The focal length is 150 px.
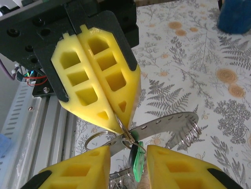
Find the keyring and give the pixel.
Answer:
[124,132]

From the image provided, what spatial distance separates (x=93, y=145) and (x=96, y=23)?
22.6 centimetres

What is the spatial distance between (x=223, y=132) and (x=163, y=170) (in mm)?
247

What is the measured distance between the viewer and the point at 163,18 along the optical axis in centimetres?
47.3

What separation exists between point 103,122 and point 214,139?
0.237 metres

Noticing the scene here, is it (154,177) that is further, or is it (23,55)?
(23,55)

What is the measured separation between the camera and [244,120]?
26.4 centimetres

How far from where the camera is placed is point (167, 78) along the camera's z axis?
336 millimetres

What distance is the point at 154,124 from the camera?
0.109 metres

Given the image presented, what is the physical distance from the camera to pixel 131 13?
12.6cm

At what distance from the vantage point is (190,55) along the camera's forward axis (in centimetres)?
36.8

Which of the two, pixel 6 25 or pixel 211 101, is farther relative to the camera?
pixel 211 101

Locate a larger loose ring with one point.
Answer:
(96, 140)

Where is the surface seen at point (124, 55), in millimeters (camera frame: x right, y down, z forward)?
(-1, -23, 90)

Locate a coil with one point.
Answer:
(168,124)

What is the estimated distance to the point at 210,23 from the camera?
43.4 cm

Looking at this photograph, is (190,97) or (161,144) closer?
(161,144)

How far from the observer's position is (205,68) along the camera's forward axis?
34.1 cm

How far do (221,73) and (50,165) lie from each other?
1.250 feet

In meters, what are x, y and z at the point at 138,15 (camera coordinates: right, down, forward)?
(0.038, -0.256, 0.499)
